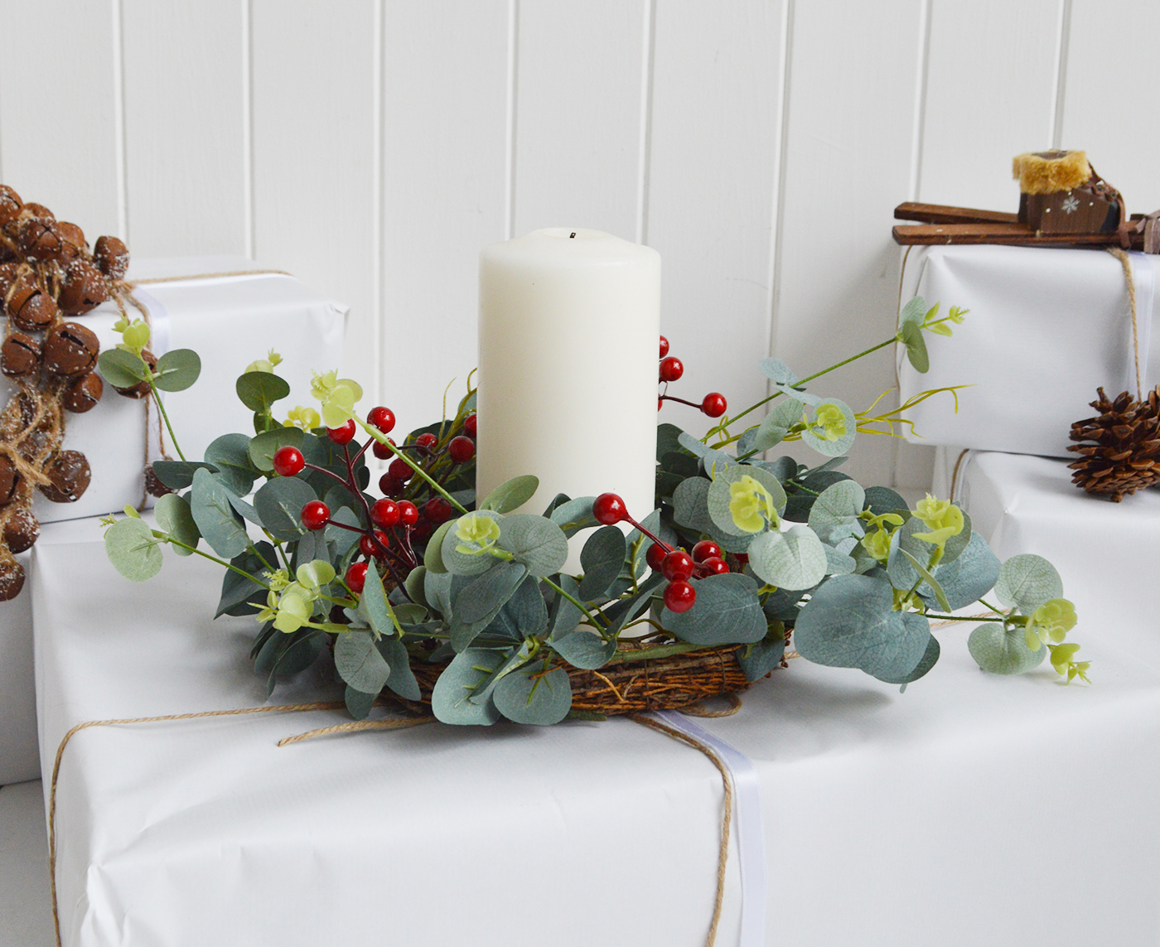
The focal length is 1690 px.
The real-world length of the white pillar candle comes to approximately 131 millimeters.
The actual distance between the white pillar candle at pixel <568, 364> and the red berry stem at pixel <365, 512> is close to 112 millimeters.
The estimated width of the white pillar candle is 70 millimeters.
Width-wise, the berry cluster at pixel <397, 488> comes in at 81 millimeters.
